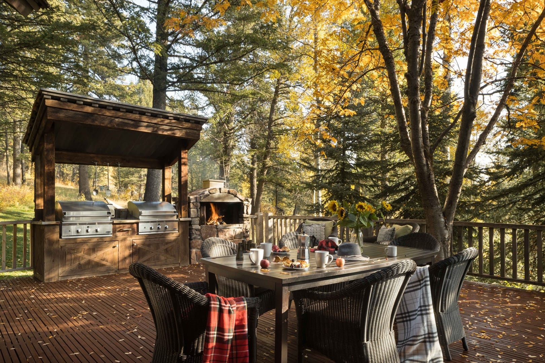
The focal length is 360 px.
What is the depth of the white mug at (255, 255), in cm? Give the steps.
Endpoints: (256, 248), (256, 265)
Actual size: about 11.6 cm
Size in the image = 265 - 248 = 17 px
Distance = focal length * actual size / size in the image = 360 * 11.6 / 17 = 245.6 cm
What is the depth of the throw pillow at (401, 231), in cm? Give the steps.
Endpoints: (392, 226), (412, 226)
Actual size: about 27.0 cm
Size in the image = 412 - 392 = 20 px
Distance = focal length * actual size / size in the image = 360 * 27.0 / 20 = 486.0 cm
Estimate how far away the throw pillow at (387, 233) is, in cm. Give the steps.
Endpoints: (378, 234), (395, 234)
Actual size: about 22.6 cm
Size in the image = 395 - 378 = 17 px
Distance = focal length * actual size / size in the image = 360 * 22.6 / 17 = 478.6 cm
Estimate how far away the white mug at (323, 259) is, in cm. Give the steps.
Endpoints: (315, 258), (333, 258)
Actual size: about 11.8 cm
Size in the image = 333 - 315 = 18 px
Distance = focal length * actual size / size in the image = 360 * 11.8 / 18 = 236.0 cm
